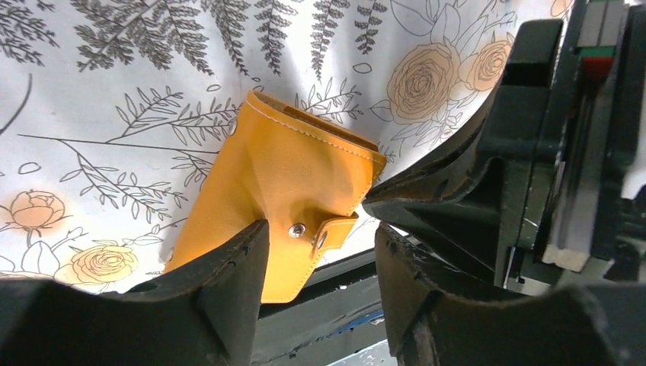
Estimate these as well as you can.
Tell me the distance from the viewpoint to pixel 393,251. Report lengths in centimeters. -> Approx. 11.1cm.
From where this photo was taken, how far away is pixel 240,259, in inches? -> Approx. 4.0in.
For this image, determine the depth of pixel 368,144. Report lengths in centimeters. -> Approx. 15.9cm.
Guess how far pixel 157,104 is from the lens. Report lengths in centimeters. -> Approx. 12.0cm.
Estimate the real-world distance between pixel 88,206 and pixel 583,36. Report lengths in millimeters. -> Approx. 177mm.
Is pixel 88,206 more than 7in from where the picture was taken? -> No.
